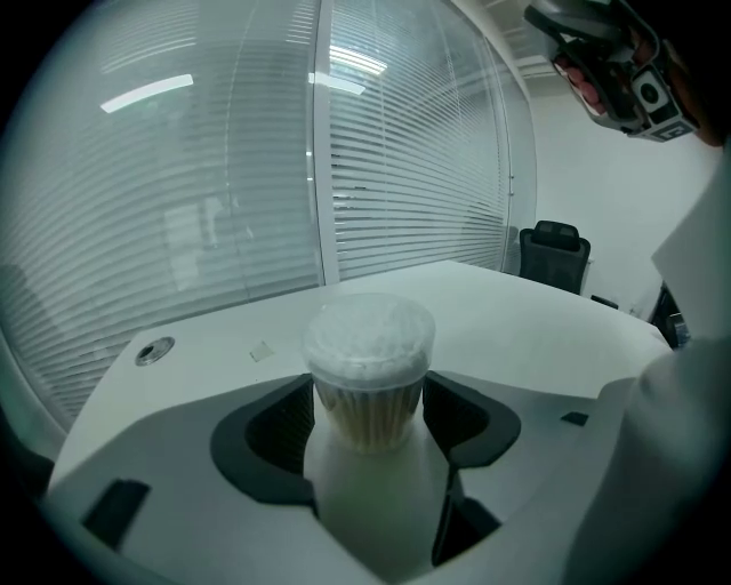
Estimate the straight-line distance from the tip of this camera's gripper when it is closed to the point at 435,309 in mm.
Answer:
162

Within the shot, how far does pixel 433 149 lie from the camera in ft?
1.354

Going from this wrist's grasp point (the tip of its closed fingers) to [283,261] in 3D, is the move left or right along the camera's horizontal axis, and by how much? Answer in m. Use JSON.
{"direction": "left", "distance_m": 0.166}

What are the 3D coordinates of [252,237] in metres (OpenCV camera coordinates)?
(-0.201, -0.098, 0.268)

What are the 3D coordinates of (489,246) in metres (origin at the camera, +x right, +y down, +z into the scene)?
(0.616, -0.230, 0.738)

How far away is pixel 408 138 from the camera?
363mm

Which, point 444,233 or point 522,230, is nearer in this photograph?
point 444,233

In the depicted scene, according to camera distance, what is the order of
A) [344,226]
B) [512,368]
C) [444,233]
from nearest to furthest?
[512,368], [344,226], [444,233]

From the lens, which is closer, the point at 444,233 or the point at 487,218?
the point at 444,233

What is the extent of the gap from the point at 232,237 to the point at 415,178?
457 mm

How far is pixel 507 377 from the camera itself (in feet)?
0.381

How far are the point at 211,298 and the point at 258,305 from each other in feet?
0.329

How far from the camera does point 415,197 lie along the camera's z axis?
0.433 m

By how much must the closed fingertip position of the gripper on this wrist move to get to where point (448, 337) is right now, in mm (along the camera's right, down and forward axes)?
(83, -3, 67)

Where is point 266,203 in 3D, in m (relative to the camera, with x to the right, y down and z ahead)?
(-0.177, -0.157, 0.263)

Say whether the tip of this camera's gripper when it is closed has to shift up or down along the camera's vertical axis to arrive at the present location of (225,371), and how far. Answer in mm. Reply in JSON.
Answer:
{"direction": "down", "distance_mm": 25}

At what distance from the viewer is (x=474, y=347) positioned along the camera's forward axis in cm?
15.8

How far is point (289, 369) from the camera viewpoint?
0.468ft

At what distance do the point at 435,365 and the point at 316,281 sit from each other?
11.26 inches

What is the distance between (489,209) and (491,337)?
79.2cm

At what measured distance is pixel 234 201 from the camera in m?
0.232

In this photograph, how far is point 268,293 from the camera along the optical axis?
1.023 ft

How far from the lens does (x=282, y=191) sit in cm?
27.0

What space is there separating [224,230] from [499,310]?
1.524 feet

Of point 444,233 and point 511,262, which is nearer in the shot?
point 444,233

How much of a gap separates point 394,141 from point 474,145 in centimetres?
44.8

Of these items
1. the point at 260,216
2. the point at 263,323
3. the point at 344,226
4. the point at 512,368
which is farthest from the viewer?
the point at 344,226
